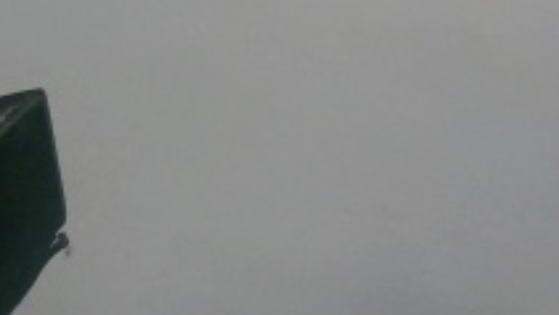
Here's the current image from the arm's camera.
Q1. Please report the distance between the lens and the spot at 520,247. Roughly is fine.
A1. 21 cm

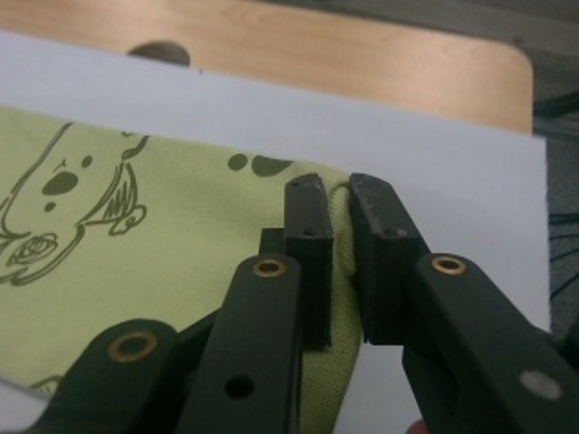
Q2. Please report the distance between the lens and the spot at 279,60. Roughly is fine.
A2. 27 cm

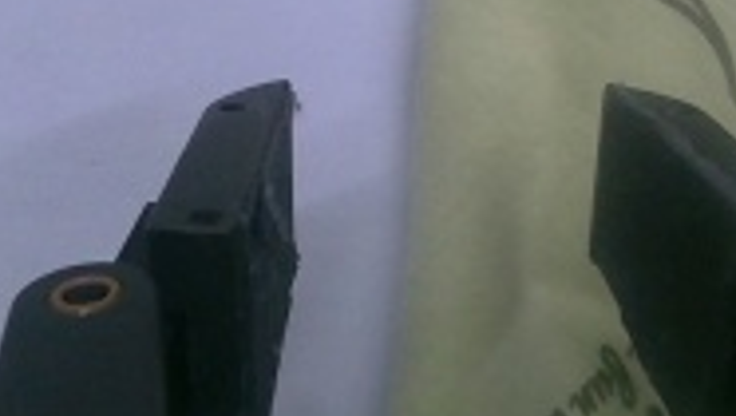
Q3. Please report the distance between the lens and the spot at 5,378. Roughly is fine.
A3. 6 cm

